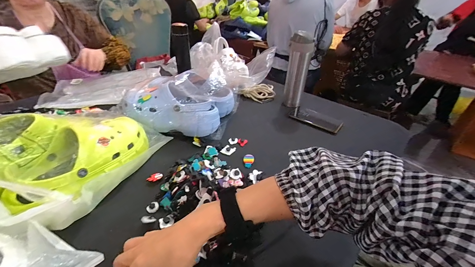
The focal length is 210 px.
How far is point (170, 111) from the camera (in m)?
0.507
